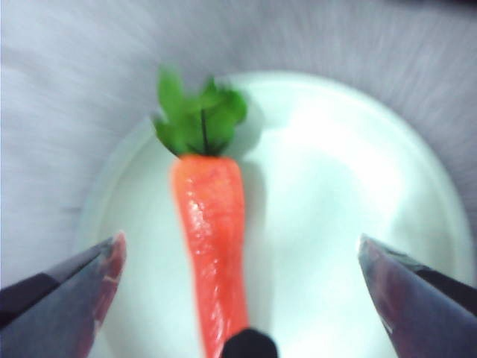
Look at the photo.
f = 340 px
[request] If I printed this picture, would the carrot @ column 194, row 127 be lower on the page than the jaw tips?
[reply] No.
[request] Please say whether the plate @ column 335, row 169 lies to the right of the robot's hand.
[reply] Yes.
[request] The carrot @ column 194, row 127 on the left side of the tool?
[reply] Yes.
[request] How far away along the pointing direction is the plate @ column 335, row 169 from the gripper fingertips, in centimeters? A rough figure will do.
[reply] Approximately 7cm.
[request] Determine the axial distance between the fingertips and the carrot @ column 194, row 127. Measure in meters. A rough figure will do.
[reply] Approximately 0.05m.
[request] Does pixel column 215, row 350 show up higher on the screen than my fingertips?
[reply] No.
